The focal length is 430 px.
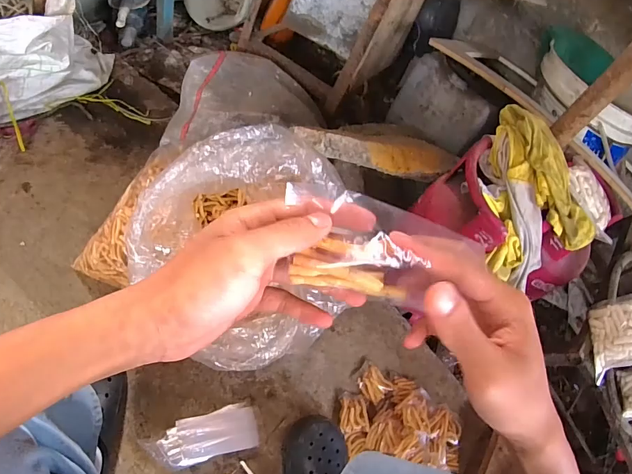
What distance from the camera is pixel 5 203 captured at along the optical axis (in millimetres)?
747

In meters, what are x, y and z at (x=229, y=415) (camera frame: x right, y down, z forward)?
(-0.142, 0.308, 0.679)

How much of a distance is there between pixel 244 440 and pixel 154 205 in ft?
1.403

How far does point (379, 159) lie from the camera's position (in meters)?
0.786

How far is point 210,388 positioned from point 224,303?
589mm

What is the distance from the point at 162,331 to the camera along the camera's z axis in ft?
0.667

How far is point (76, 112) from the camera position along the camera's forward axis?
0.917 metres

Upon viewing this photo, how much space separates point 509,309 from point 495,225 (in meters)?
0.428

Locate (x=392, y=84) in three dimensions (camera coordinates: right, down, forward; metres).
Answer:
(0.291, -0.540, 1.438)

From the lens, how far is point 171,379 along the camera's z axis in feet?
2.302

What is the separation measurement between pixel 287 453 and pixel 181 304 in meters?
0.604

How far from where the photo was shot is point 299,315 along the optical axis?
11.05 inches

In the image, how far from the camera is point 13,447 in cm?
18.3

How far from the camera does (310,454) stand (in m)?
0.665

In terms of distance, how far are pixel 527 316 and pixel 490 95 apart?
0.974 meters

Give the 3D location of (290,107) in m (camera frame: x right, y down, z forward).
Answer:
(-0.044, -0.284, 0.912)

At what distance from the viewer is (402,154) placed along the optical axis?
0.812m
